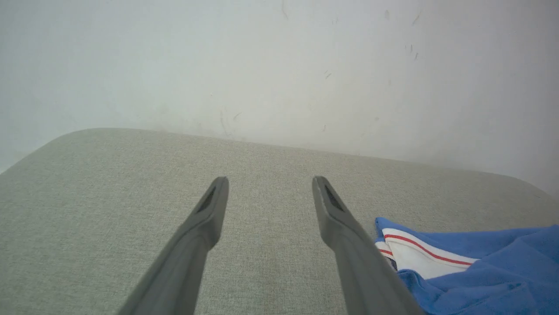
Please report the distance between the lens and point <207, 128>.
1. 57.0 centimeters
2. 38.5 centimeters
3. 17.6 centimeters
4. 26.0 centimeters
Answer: 1
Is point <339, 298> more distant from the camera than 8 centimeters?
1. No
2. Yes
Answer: 2
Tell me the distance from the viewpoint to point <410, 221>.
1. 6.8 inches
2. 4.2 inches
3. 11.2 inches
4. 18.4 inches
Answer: 3
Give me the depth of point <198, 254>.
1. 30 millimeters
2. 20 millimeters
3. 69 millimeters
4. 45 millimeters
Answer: 3
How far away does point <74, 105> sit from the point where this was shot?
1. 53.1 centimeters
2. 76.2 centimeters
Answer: 1
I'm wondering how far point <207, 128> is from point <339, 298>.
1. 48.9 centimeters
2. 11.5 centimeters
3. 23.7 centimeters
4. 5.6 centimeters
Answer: 1
